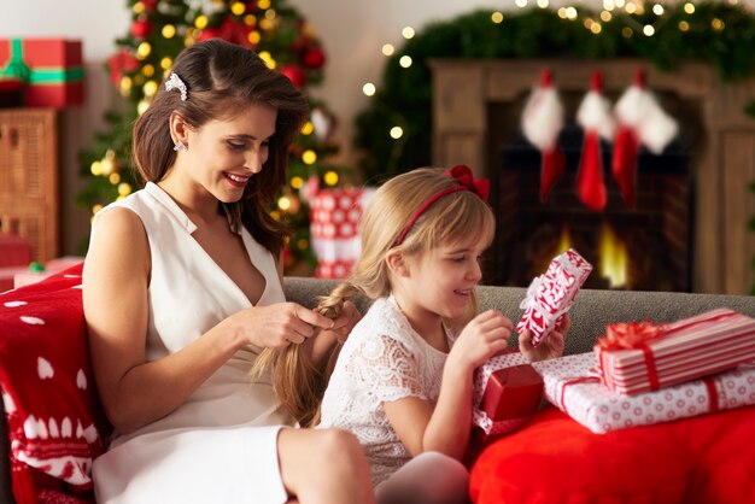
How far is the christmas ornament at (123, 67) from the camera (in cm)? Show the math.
Edges: (110, 80), (136, 57)
Real size ≈ 12.6 cm
Size in pixels = √((136 − 110)² + (80 − 57)²) = 35 px
Focal length ≈ 1220 px
Distance from the camera = focal length × real size ÷ size in pixels = 1220 × 12.6 ÷ 35 = 439.2 cm
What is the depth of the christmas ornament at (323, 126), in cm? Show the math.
Edges: (317, 107), (325, 139)
Real size ≈ 12.3 cm
Size in pixels = √((325 − 317)² + (139 − 107)²) = 33 px
Distance from the camera = focal length × real size ÷ size in pixels = 1220 × 12.3 ÷ 33 = 454.7 cm
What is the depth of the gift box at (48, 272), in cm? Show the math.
Edges: (13, 282), (82, 258)
Real size ≈ 16.7 cm
Size in pixels = √((82 − 13)² + (282 − 258)²) = 73 px
Distance from the camera = focal length × real size ÷ size in pixels = 1220 × 16.7 ÷ 73 = 279.1 cm
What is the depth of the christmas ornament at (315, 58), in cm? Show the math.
Edges: (302, 58), (326, 58)
Real size ≈ 9.0 cm
Size in pixels = 326 − 302 = 24 px
Distance from the camera = focal length × real size ÷ size in pixels = 1220 × 9.0 ÷ 24 = 457.5 cm
